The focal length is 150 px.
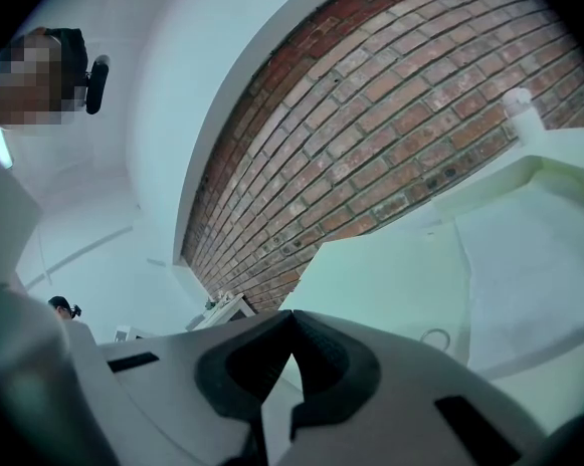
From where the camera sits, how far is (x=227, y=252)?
0.939 m

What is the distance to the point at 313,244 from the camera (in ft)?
1.910

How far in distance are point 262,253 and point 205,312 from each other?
107.2 centimetres

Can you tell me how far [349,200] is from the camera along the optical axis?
453 mm

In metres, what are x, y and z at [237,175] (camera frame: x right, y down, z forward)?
(-0.246, -0.262, 0.648)

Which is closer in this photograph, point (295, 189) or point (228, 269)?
point (295, 189)

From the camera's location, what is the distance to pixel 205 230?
0.994 metres

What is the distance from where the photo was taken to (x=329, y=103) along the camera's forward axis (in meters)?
0.365

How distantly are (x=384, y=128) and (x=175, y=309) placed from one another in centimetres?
211.2

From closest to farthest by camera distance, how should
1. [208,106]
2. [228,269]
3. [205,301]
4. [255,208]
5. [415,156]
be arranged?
[415,156]
[208,106]
[255,208]
[228,269]
[205,301]

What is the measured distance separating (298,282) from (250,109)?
2.541 ft

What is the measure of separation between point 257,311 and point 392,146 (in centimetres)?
122.2

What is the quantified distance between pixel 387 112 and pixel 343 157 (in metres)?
0.177

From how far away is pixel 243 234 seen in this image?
77.8 centimetres

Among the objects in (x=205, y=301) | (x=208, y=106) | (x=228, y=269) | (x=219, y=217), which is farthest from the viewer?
(x=205, y=301)

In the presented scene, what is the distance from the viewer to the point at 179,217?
2.904 ft

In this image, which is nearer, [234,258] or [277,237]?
[277,237]

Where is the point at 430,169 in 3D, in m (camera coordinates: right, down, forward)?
(0.366, -0.172, 0.300)

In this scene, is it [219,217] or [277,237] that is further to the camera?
[219,217]

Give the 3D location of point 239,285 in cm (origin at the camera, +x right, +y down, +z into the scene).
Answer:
(-37.8, 37.9, 103.0)

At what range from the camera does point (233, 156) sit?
618 millimetres

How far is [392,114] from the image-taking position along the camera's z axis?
0.298 m

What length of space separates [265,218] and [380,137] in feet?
1.688
